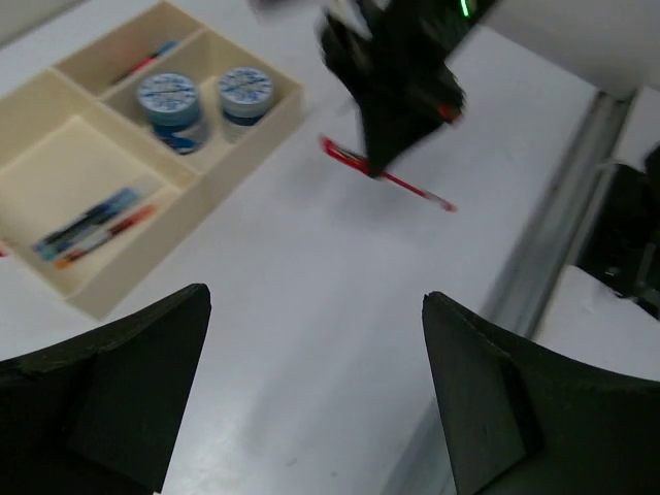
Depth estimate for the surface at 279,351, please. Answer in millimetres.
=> around 412 mm
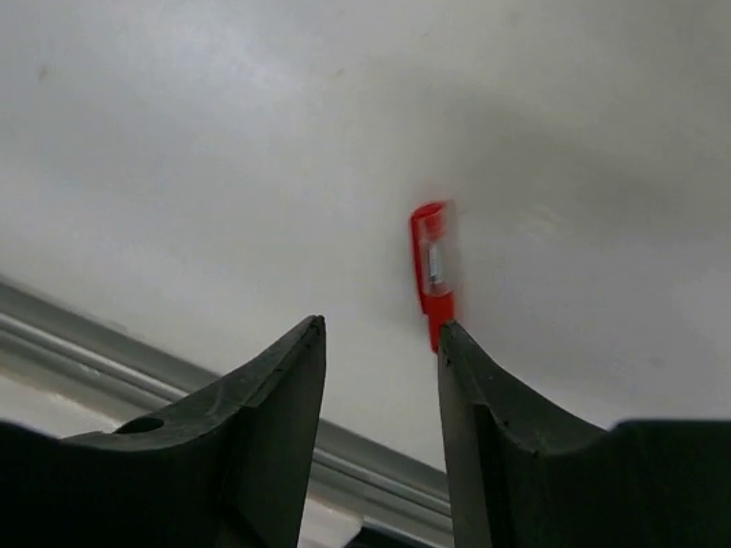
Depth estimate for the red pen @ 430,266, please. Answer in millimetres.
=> around 192 mm
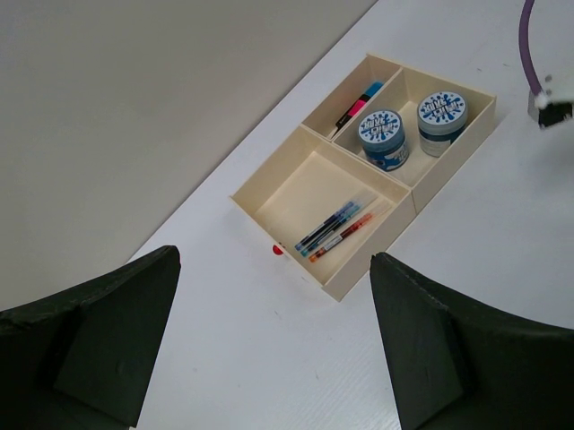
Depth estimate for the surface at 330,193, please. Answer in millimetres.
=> around 568 mm
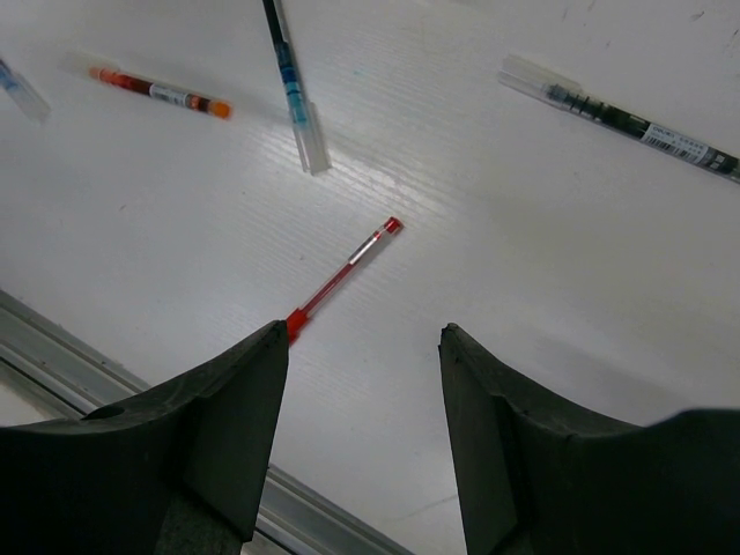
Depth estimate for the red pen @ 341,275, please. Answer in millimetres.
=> around 282 mm
